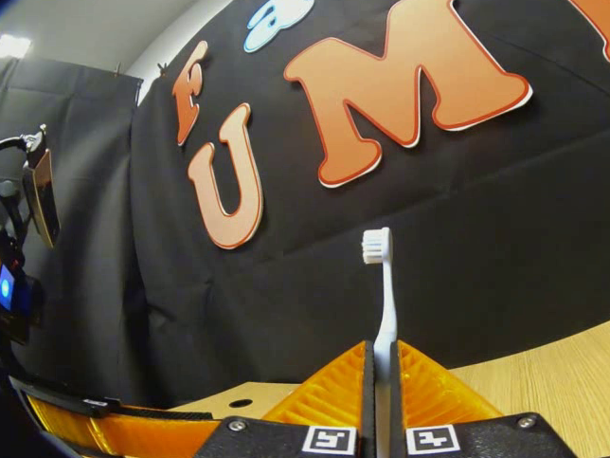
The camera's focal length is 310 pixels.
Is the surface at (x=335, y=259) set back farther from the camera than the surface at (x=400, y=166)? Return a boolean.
True
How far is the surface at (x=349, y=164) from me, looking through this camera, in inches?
About 18.4 inches
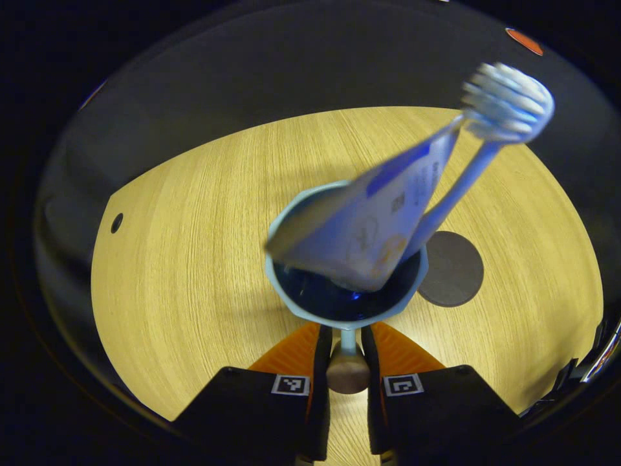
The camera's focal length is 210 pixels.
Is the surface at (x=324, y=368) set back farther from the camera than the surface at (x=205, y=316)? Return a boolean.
False
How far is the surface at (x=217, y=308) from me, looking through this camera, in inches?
About 9.1 inches
